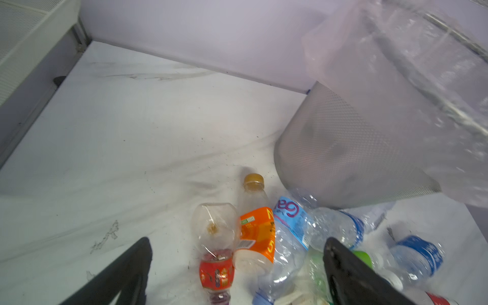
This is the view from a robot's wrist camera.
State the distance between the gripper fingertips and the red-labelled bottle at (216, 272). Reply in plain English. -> About 177 mm straight-line.
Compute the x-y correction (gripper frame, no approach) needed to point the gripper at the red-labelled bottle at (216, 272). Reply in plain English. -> The gripper should go 29 mm to the left and 156 mm down.
